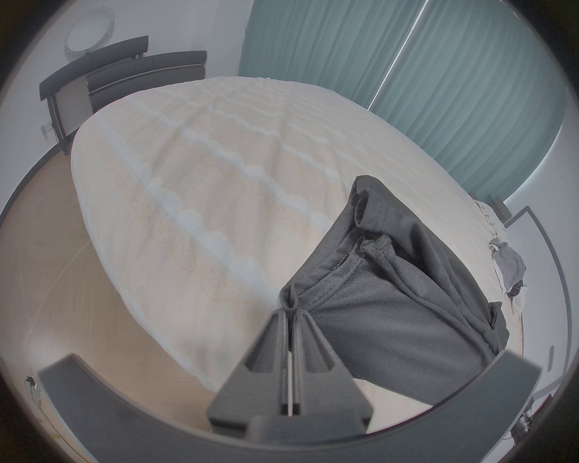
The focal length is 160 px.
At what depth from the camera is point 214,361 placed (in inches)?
2.62

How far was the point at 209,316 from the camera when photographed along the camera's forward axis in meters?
0.08

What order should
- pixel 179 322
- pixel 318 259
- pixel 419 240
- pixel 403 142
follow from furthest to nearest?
pixel 403 142 → pixel 419 240 → pixel 318 259 → pixel 179 322

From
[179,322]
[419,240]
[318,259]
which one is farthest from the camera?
[419,240]

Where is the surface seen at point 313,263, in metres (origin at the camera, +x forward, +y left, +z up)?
(0.109, -0.018, -0.023)

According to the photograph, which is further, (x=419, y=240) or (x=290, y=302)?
(x=419, y=240)

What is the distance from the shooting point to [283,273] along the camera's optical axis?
0.338ft

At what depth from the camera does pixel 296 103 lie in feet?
1.14

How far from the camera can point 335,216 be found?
14.8cm

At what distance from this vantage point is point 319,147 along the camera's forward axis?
8.56 inches

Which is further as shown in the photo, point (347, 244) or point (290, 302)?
point (347, 244)

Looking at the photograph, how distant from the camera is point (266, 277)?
0.322 feet

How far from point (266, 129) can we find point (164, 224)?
18.8 cm

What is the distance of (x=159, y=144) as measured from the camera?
13.2 centimetres

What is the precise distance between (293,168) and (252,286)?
13.3 centimetres

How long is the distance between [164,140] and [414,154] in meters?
0.80

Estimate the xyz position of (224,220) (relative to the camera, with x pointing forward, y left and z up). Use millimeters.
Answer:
(111, 47, 8)

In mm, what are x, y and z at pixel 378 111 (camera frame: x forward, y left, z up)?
(1089, -817, 1100)

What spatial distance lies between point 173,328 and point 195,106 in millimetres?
317

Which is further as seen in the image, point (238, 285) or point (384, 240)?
point (384, 240)

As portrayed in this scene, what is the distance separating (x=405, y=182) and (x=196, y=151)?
35.7cm

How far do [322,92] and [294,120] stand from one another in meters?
0.69

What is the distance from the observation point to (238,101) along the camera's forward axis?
0.852 feet
